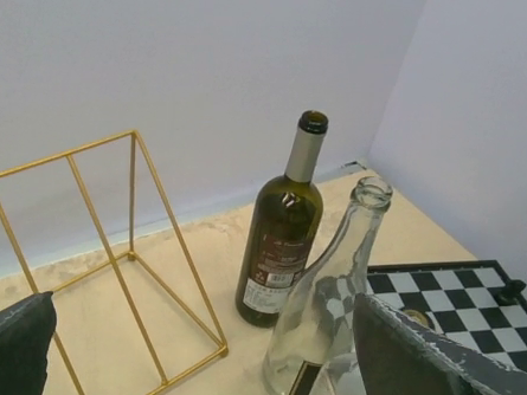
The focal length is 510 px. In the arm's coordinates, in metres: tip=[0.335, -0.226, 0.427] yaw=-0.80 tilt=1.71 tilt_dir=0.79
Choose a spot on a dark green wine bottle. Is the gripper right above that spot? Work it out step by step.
Dark green wine bottle: at (290, 204)
Going straight down, the gripper lands: below the picture
Offset right in the picture ≈ 0.100 m
Offset up in the picture ≈ 0.318 m
Picture right, in the arm's axes = (cos(yaw), sin(yaw)) = (cos(-0.80), sin(-0.80)) = (0.697, -0.717)
Picture up, in the arm's axes = (-sin(yaw), cos(yaw)) = (0.717, 0.697)
Move = offset right × picture right + offset up × picture up = 0.100 × (0.697, -0.717) + 0.318 × (0.717, 0.697) = (0.298, 0.150) m
Target = tip + move = (0.335, -0.226) + (0.298, 0.150) = (0.633, -0.076) m
Length of the move = √(0.298² + 0.150²) = 0.334 m
Lined up (within 0.02 m)? 0.334 ≥ 0.02, so no
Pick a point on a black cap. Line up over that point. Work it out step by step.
Black cap: at (315, 120)
Going straight down, the gripper lands: below the picture
Offset right in the picture ≈ 0.106 m
Offset up in the picture ≈ 0.333 m
Picture right, in the arm's axes = (cos(yaw), sin(yaw)) = (cos(-0.80), sin(-0.80)) = (0.697, -0.717)
Picture up, in the arm's axes = (-sin(yaw), cos(yaw)) = (0.717, 0.697)
Move = offset right × picture right + offset up × picture up = 0.106 × (0.697, -0.717) + 0.333 × (0.717, 0.697) = (0.313, 0.156) m
Target = tip + move = (0.335, -0.226) + (0.313, 0.156) = (0.648, -0.070) m
Length of the move = √(0.313² + 0.156²) = 0.350 m
Lined up to begin with (within 0.02 m)? 0.350 ≥ 0.02, so no
